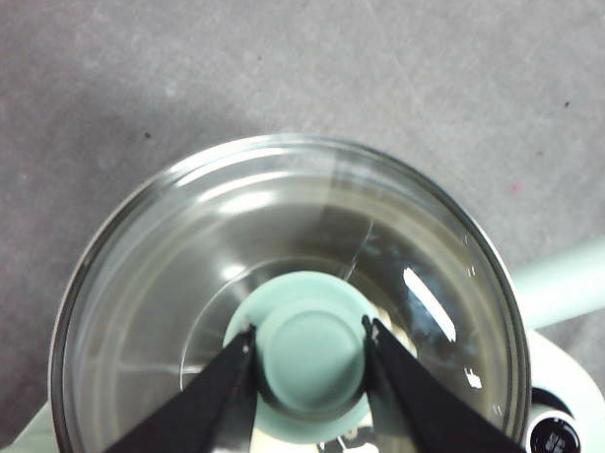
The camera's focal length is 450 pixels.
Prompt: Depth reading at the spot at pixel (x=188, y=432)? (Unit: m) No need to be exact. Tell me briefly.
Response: It's roughly 0.07 m from the lens.

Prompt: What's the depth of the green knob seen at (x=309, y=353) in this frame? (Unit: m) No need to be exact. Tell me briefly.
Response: Somewhere near 0.11 m.

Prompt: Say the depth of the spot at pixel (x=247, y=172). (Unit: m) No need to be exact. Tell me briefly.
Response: Roughly 0.17 m.

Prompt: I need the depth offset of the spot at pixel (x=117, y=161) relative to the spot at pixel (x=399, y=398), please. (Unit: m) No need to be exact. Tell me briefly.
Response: By about 0.23 m.

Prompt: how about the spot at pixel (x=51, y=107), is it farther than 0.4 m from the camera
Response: no

